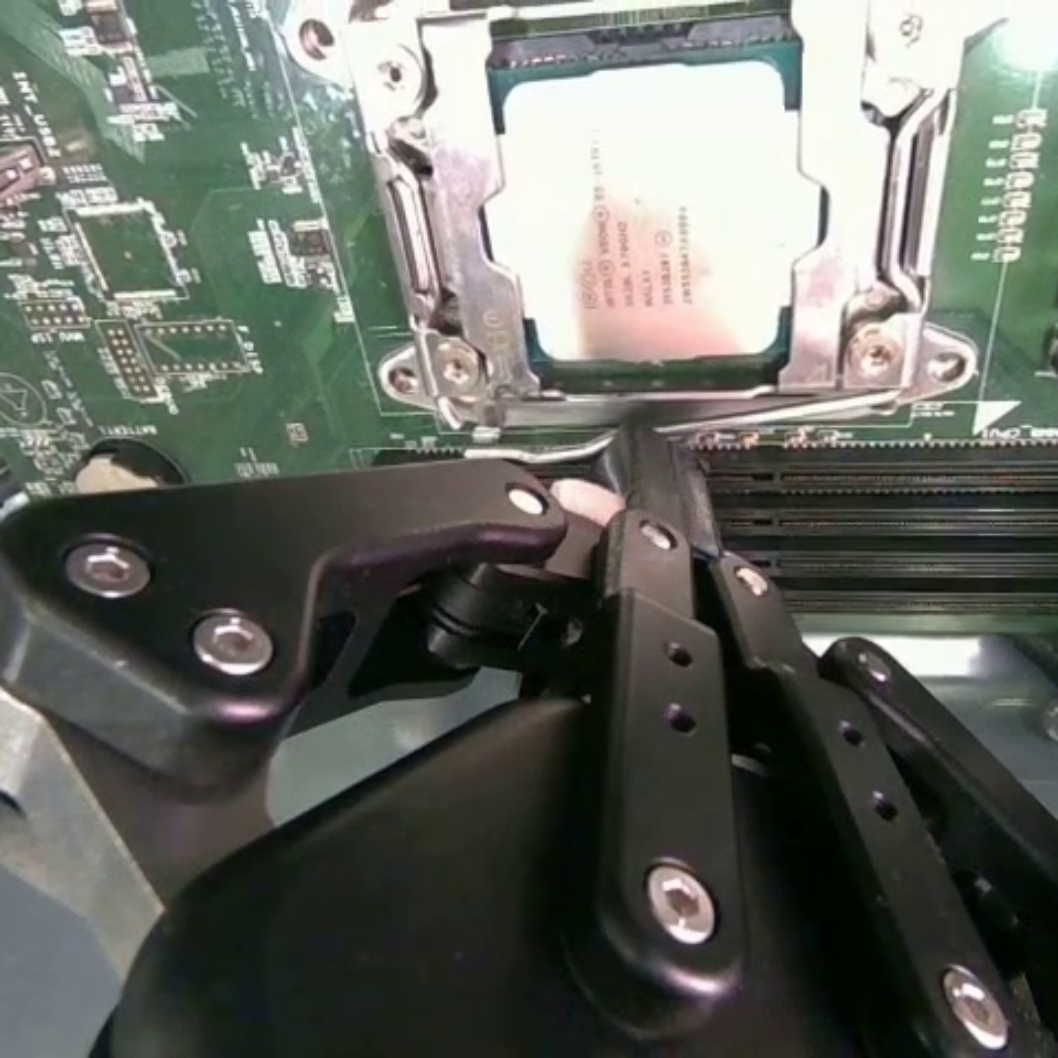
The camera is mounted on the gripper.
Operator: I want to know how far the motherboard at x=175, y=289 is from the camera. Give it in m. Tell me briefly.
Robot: 0.157 m or so.
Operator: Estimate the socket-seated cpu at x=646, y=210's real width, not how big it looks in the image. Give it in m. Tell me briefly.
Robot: Just about 0.047 m.
